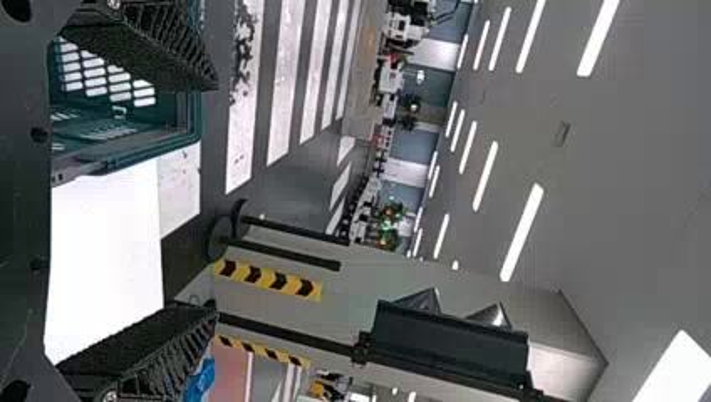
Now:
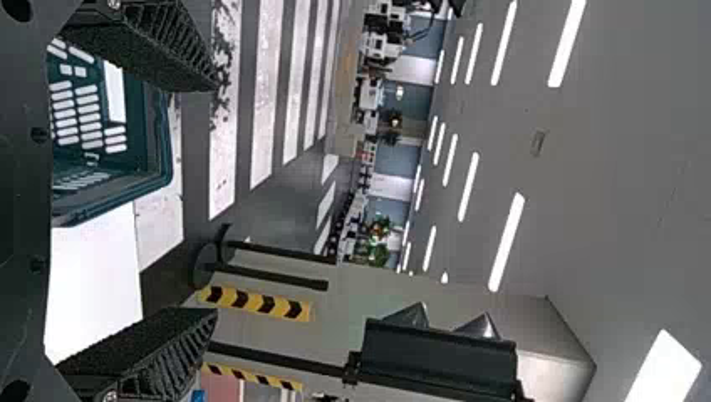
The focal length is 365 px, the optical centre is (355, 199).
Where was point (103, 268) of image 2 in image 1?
[125, 230]
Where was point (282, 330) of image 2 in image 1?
[293, 307]
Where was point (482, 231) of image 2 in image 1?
[496, 222]
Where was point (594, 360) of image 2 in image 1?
[606, 357]
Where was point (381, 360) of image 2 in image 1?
[391, 343]
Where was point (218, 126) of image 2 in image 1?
[238, 100]
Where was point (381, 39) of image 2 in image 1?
[404, 20]
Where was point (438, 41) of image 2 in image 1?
[463, 24]
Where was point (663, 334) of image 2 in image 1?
[681, 334]
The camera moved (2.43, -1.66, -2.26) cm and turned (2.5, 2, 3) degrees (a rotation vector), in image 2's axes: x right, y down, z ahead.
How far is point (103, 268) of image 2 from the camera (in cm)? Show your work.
Same point in image 1: (125, 230)
Lens distortion: small
Corrected for the turn = (125, 230) rotated by (-2.5, -2, -3) degrees = (108, 260)
Shift in y = 260 - 268 = -8 px, too small to triangulate
Depth ≈ 52.5 cm
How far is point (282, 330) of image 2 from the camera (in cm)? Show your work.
Same point in image 1: (293, 307)
Lens distortion: small
Corrected for the turn = (293, 307) rotated by (-2.5, -2, -3) degrees = (285, 329)
Shift in x = 285 - 282 = 3 px, too small to triangulate
Depth ≈ 252.5 cm
